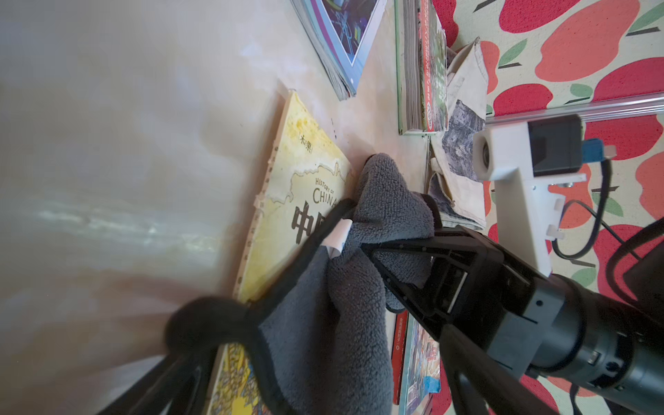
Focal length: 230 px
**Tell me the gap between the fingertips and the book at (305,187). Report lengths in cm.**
7.5 centimeters

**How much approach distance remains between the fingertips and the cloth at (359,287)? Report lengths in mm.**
39 millimeters

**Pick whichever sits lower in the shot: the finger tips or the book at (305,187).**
the finger tips

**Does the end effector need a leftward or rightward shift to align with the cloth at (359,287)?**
right

